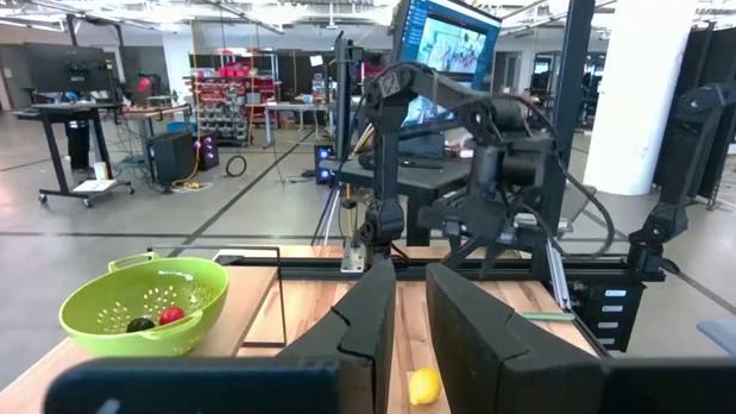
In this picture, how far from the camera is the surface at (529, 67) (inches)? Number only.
164.2
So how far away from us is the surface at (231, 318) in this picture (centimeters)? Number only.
57.6
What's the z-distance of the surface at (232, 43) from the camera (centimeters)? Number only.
456.3
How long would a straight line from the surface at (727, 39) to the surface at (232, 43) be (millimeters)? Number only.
4670
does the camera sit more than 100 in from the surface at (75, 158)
yep
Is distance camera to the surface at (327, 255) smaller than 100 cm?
yep
